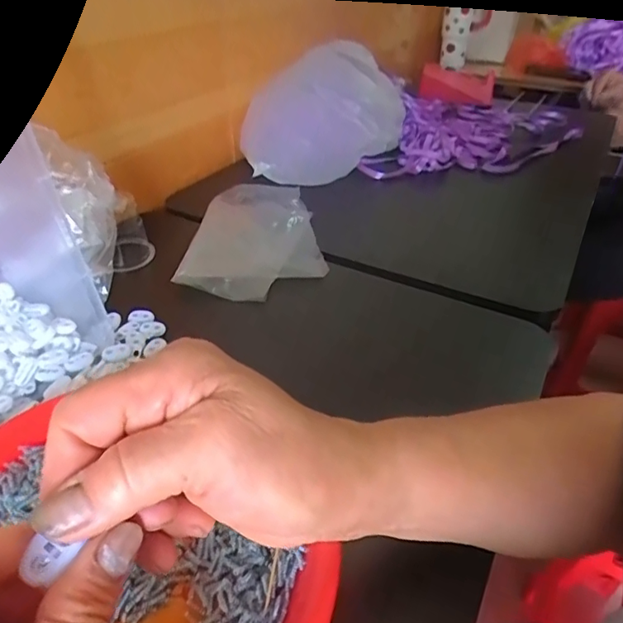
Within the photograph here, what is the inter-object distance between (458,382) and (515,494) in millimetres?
309

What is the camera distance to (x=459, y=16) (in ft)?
3.787

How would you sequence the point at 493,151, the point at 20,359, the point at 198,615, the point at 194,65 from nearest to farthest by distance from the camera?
the point at 198,615, the point at 20,359, the point at 194,65, the point at 493,151

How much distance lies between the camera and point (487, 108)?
101.9 cm

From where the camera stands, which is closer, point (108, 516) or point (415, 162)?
point (108, 516)

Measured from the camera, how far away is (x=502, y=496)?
24.2 cm

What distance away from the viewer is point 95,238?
445 millimetres

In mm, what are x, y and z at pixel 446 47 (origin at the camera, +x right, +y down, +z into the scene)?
(328, -641, 1261)

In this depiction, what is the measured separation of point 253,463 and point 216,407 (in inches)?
0.85

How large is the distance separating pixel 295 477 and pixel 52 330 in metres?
0.319

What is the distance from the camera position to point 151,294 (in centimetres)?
54.6

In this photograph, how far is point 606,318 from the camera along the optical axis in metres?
1.373

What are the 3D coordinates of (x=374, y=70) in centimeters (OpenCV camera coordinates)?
(9.4, -35.6, 76.8)

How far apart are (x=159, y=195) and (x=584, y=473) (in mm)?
595

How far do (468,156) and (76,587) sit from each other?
797 mm

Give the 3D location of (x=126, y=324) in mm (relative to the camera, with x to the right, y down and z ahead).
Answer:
(-165, 11, 463)

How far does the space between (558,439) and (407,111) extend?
69.4 centimetres

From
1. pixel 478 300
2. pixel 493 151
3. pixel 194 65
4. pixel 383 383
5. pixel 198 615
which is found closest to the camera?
pixel 198 615

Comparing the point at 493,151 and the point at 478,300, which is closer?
the point at 478,300

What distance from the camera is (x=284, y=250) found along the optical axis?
56.1 cm

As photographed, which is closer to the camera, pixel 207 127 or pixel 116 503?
pixel 116 503

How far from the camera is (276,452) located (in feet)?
0.569

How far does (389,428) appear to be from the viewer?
0.226 meters
